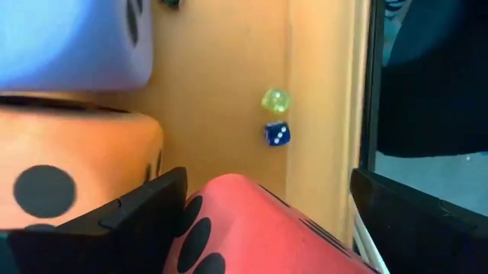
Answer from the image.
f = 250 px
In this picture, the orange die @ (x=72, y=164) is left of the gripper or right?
left
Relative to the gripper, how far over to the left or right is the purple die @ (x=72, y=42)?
0.061 metres to the left
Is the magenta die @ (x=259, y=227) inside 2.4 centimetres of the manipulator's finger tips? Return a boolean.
false
